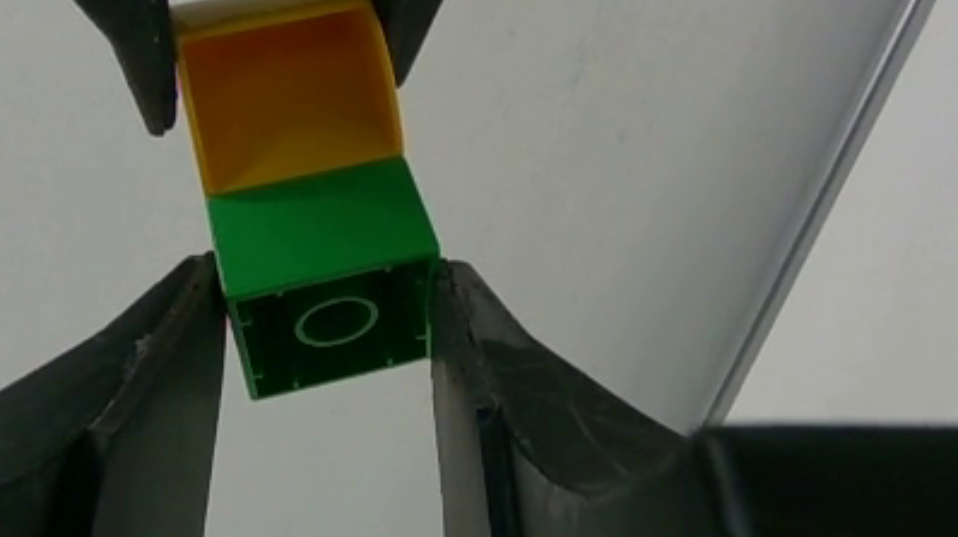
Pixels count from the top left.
Prompt: I'd like to know the width of the green brick seen at x=326, y=256. Measure in inches.
Response: 1.2

